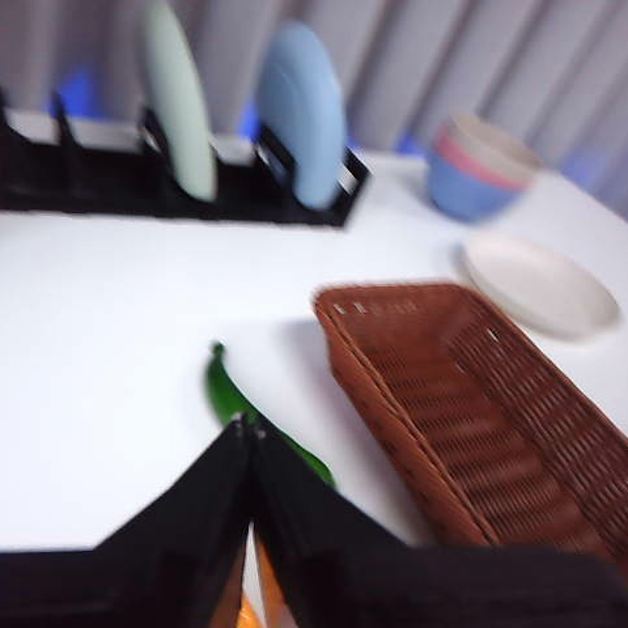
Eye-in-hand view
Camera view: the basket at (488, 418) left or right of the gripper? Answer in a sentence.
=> The side of the gripper that the basket at (488, 418) is on is the right.
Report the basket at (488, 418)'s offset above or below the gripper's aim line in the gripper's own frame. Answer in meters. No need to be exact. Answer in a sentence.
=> The up/down move of the end effector in its own frame that lines it up with the basket at (488, 418) is 0.18 m down.
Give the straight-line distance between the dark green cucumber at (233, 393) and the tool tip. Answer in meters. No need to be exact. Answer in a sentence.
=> The gap between the jaw tips and the dark green cucumber at (233, 393) is about 0.30 m.
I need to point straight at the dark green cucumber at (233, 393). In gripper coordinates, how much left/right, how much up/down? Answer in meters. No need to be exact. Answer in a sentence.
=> To center the dark green cucumber at (233, 393) on the tool axis, the gripper moves 0.01 m left and 0.13 m down.
